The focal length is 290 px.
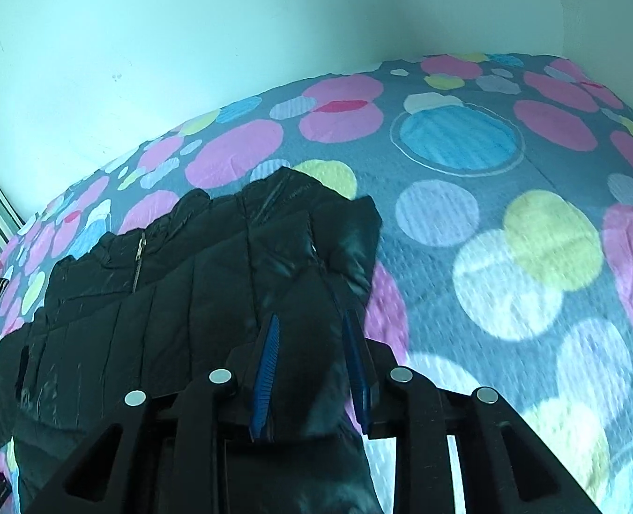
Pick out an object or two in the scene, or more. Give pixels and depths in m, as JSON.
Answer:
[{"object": "pale wall", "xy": [214, 30], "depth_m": 0.409}, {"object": "dotted cover", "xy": [495, 227], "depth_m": 0.200}, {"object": "black quilted puffer jacket", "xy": [176, 311], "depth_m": 0.192}]

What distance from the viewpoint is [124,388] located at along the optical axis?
0.167 meters

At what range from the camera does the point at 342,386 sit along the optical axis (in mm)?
133

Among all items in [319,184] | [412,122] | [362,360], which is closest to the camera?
[362,360]

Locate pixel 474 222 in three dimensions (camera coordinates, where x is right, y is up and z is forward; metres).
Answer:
(0.129, 0.028, 0.209)

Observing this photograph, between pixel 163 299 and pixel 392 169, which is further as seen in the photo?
pixel 392 169

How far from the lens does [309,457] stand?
12.1 centimetres

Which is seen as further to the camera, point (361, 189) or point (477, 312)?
point (361, 189)

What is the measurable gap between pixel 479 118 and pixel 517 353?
0.959 feet

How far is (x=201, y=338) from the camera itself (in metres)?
0.169

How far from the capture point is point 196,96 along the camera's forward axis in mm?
514

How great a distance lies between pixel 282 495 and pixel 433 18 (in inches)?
28.38

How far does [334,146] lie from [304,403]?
28.0cm

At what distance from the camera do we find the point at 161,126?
1.818 ft

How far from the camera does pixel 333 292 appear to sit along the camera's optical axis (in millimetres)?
166

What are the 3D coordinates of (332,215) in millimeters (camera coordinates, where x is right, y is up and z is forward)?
(11, 29, 198)

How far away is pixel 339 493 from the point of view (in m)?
0.105

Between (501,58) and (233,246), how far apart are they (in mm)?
655
